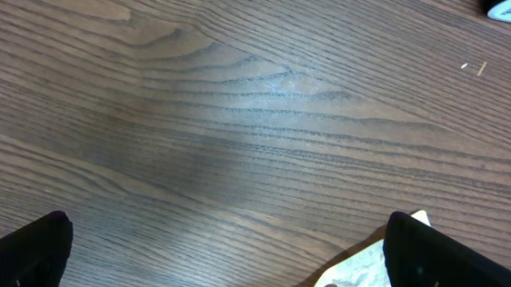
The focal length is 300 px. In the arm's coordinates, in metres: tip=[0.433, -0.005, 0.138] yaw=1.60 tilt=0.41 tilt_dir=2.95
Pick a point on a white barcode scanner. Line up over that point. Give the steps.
White barcode scanner: pixel (498, 0)
Going straight down, the gripper lands at: (205, 155)
Offset right in the picture ≈ 0.231 m
Offset up in the picture ≈ 0.126 m
Picture right, in the arm's axes = (cos(yaw), sin(yaw)) = (cos(1.60), sin(1.60)) = (-0.029, 1.000)
Picture up, in the arm's axes = (-sin(yaw), cos(yaw)) = (-1.000, -0.029)
Move = offset right · picture right + offset up · picture up = 0.231 · (-0.029, 1.000) + 0.126 · (-1.000, -0.029) = (-0.133, 0.227) m
New position = tip + move = (0.433, -0.005) + (-0.133, 0.227) = (0.300, 0.222) m
Distance to move = √((-0.133)² + 0.227²) = 0.263 m
Lined up before the move (within 0.02 m)? 0.263 ≥ 0.02, so no
